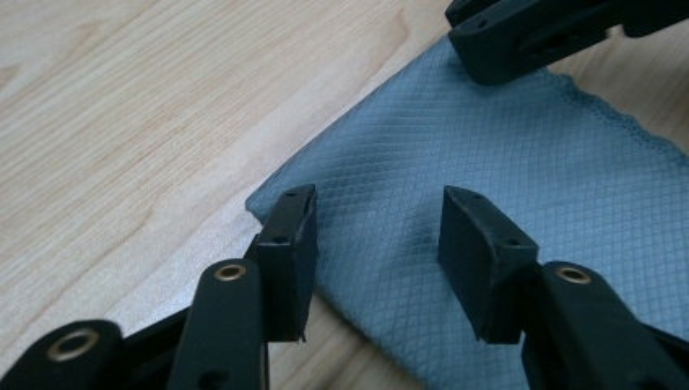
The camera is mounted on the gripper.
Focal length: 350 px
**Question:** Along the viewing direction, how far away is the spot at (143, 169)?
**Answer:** 4.9in

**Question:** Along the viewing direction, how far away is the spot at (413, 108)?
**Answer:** 5.1in

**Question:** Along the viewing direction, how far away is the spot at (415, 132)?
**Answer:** 4.7in

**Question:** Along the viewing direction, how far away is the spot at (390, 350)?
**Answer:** 3.4in

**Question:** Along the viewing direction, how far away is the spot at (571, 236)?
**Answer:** 4.2in

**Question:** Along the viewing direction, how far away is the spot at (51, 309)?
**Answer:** 4.0in

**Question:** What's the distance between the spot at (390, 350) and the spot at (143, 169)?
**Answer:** 4.0in

